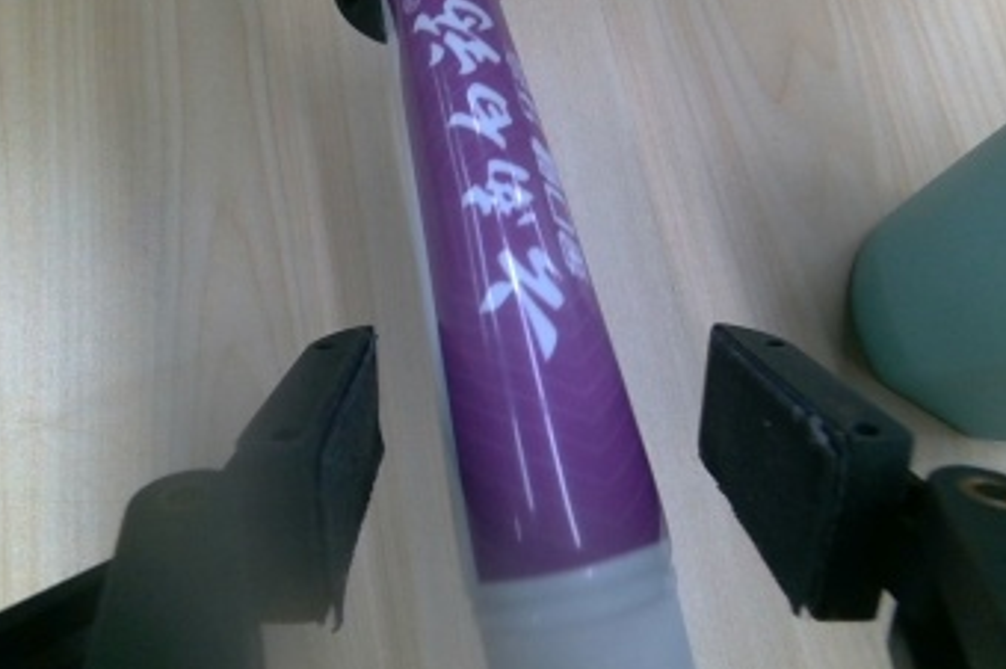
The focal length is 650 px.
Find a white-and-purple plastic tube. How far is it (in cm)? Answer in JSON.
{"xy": [578, 611], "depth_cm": 8.2}
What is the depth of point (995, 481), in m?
0.066
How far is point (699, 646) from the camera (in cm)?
15.8
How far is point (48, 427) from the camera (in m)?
0.156
